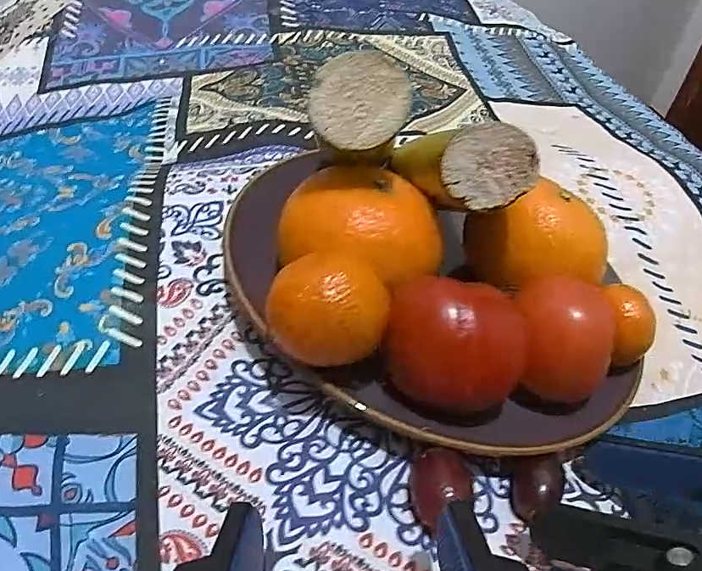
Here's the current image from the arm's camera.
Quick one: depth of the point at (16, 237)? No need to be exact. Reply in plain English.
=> Along the camera's viewing axis, the point at (16, 237) is 8 in out.
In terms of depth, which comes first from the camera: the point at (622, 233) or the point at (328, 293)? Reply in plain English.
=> Of the point at (622, 233) and the point at (328, 293), the shallower in depth is the point at (328, 293).
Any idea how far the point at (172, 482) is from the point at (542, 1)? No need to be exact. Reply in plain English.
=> The Euclidean distance from the point at (172, 482) to the point at (542, 1) measures 73 in.
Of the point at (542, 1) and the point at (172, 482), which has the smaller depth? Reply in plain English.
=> Of the point at (542, 1) and the point at (172, 482), the shallower in depth is the point at (172, 482).
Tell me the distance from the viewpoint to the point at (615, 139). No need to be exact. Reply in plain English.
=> The camera depth at the point at (615, 139) is 15 in.
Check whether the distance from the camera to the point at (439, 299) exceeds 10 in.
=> No
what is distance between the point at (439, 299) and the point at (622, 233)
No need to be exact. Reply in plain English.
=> Measured point to point, the point at (439, 299) and the point at (622, 233) are 8 in apart.
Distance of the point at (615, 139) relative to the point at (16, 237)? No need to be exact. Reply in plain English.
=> As the crow flies, the point at (16, 237) to the point at (615, 139) is 16 in.
